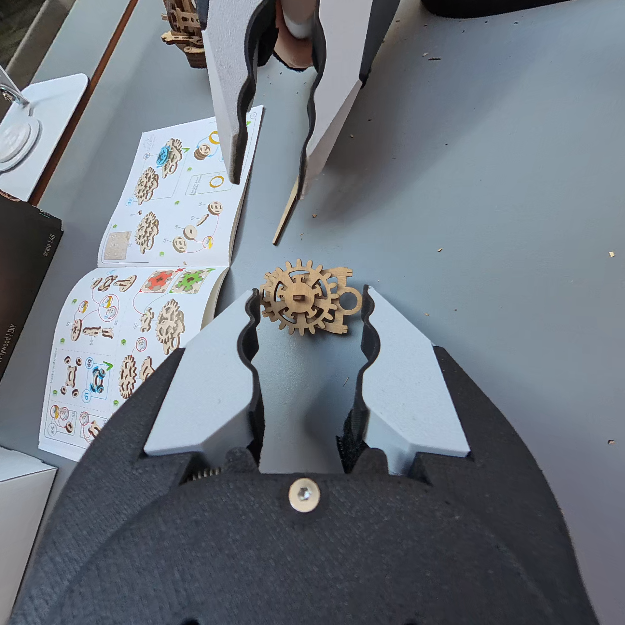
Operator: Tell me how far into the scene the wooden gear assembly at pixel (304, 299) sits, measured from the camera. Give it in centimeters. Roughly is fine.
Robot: 14 cm.
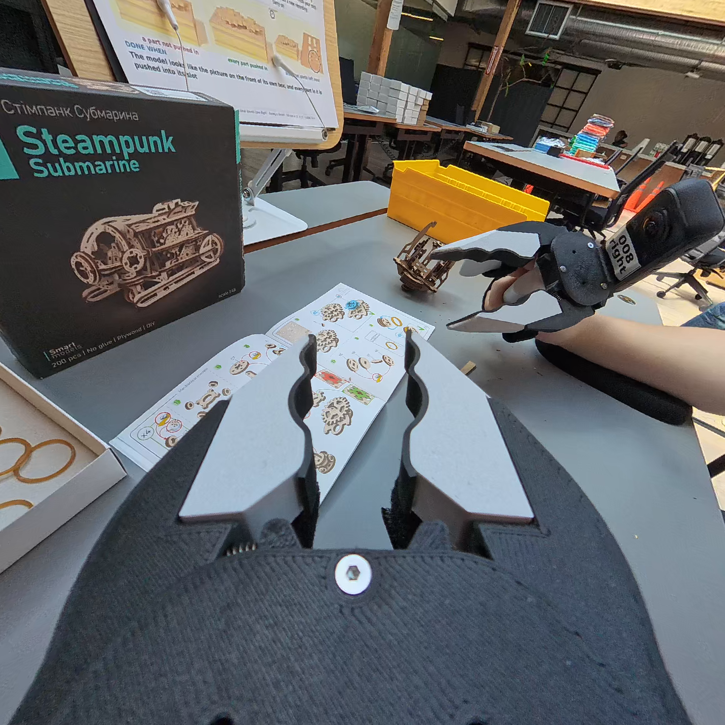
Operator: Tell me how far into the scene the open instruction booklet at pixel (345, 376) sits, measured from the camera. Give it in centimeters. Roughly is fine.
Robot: 29 cm.
